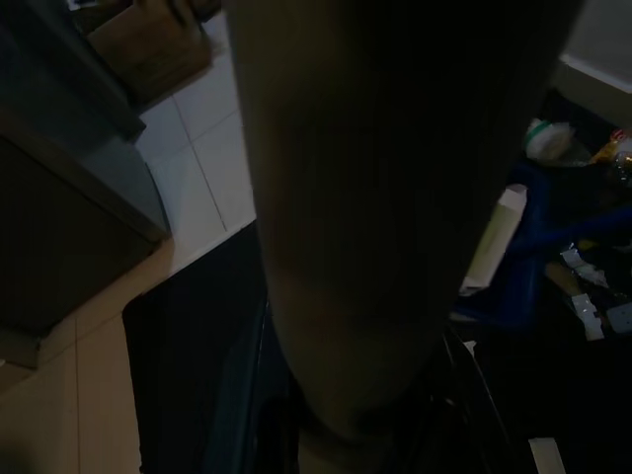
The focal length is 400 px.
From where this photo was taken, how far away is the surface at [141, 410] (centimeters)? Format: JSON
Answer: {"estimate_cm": 92.6}
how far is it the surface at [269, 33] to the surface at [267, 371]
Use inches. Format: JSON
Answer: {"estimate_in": 1.9}
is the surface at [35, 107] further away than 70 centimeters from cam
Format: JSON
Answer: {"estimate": true}
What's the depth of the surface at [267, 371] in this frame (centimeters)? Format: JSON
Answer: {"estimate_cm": 6.5}
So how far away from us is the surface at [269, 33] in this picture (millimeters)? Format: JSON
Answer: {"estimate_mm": 42}
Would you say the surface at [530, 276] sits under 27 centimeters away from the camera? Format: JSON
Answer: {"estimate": false}
